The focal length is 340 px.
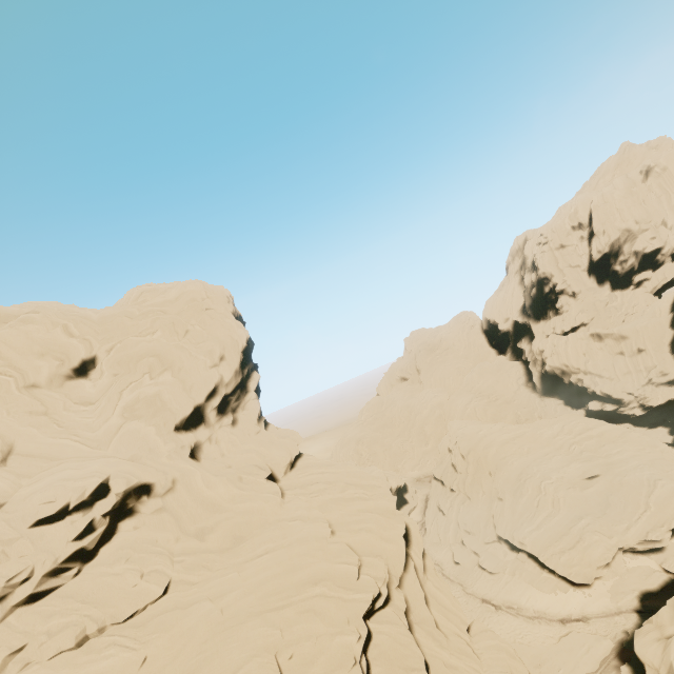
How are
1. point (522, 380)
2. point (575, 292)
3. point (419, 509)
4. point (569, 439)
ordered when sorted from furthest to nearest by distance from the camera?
point (522, 380) → point (575, 292) → point (419, 509) → point (569, 439)

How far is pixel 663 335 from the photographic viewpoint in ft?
171

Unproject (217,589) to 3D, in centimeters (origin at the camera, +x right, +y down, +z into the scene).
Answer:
(-683, 1441, 1925)

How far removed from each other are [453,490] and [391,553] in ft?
97.6

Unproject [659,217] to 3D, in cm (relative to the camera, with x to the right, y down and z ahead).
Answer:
(5474, -2027, 5716)

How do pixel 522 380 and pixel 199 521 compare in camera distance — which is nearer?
pixel 199 521

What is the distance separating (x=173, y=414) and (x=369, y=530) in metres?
16.3

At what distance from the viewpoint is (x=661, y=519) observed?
33500mm

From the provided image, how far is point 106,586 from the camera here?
60.8ft

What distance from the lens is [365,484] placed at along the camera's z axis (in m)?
27.9

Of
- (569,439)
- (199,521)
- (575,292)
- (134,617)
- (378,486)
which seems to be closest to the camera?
(134,617)

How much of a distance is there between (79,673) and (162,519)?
7.33m

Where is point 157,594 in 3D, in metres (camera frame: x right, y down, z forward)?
(-10.08, 14.46, 18.92)

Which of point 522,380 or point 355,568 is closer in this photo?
point 355,568

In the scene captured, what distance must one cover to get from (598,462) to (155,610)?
45.8 metres

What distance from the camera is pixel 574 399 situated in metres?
64.8

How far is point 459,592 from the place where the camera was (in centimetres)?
3769

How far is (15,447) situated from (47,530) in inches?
267

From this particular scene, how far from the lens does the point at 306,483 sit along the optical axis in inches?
1086

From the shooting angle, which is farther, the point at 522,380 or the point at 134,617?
the point at 522,380

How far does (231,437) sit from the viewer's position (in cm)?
2831

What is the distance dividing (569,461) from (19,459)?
2046 inches

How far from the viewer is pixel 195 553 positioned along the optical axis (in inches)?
836
